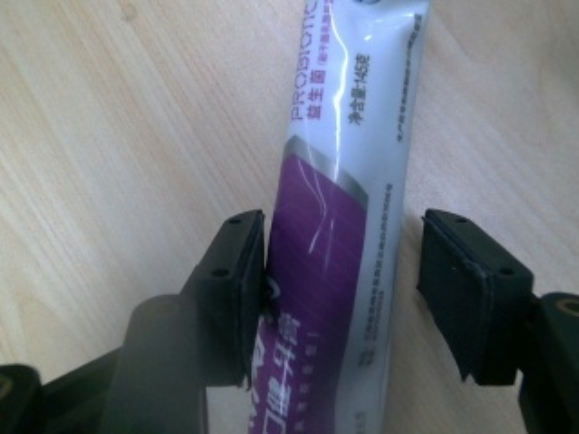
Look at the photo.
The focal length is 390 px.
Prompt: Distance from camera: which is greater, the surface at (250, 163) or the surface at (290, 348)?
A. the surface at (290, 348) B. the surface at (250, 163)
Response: B.

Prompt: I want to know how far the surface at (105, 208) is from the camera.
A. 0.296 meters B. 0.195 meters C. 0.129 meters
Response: C.

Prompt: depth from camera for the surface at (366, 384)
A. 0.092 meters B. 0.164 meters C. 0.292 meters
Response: A.

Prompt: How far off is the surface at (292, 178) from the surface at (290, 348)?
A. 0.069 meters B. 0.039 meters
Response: B.

